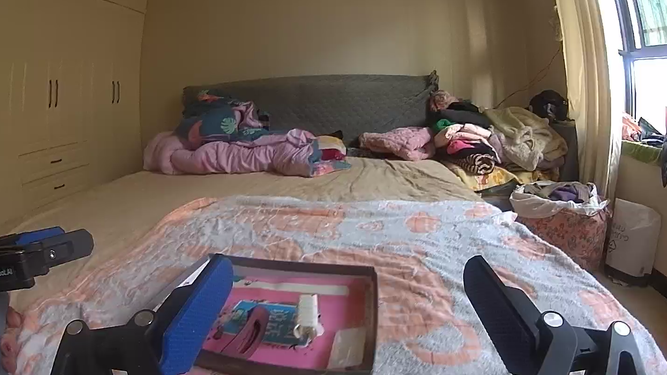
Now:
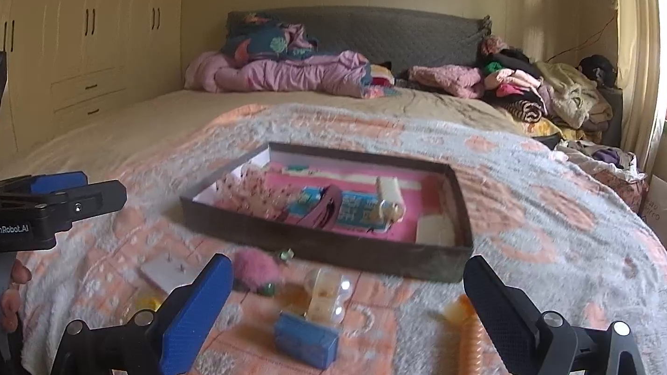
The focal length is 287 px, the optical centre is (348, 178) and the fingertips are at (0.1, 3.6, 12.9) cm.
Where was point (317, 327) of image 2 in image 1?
out of view
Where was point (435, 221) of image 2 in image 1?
[350, 335]
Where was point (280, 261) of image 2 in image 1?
out of view
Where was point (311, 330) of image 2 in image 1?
out of view
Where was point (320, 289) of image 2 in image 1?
out of view
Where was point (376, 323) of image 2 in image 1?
out of view
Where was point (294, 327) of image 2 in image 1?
out of view
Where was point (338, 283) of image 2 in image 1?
out of view
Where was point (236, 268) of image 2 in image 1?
out of view
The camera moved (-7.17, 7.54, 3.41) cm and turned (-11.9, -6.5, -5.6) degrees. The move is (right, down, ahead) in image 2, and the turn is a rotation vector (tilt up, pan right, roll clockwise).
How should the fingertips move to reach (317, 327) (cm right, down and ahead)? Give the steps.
Same point in image 1: out of view, so can't triangulate
Depth ≈ 16.7 cm
Right of the camera ≈ -2.0 cm
Down from the camera ≈ 9.6 cm
Offset = (right, down, depth) - fingertips = (-2.0, 9.6, 16.7) - (0.1, 3.6, 12.9) = (-2.1, 6.0, 3.8) cm
Would closing now pinch that exact spot? no
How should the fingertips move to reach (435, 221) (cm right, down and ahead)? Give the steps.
Same point in image 1: (350, 335)
Lens distortion: too large to triangulate
Depth ≈ 30.4 cm
Right of the camera ≈ 9.6 cm
Down from the camera ≈ 4.7 cm
Offset = (right, down, depth) - fingertips = (9.6, 4.7, 30.4) - (0.1, 3.6, 12.9) = (9.5, 1.1, 17.5) cm
Would closing now pinch that exact spot? no
